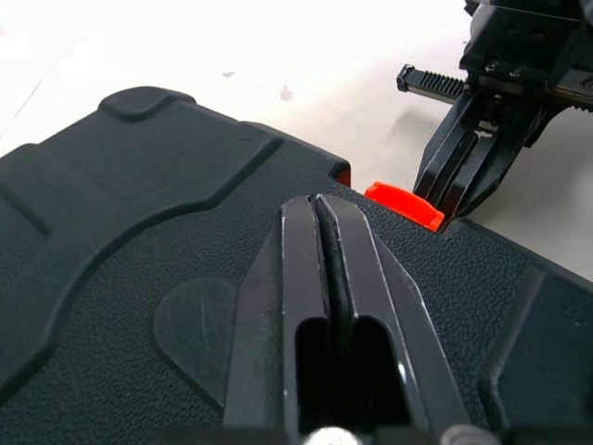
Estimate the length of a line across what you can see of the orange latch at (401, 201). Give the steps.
Actual size ≈ 3.0 cm
Edges: (370, 186), (442, 222)
Size in pixels = √((442 − 370)² + (222 − 186)²) = 80 px
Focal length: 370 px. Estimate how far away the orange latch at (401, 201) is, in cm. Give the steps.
Distance from the camera = focal length × actual size ÷ size in pixels = 370 × 3.0 ÷ 80 = 13.9 cm
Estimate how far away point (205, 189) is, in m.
0.132
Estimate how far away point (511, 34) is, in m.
0.151
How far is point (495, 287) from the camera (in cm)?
10.0
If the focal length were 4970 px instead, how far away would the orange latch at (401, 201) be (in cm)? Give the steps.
Distance from the camera = focal length × actual size ÷ size in pixels = 4970 × 3.0 ÷ 80 = 186.4 cm
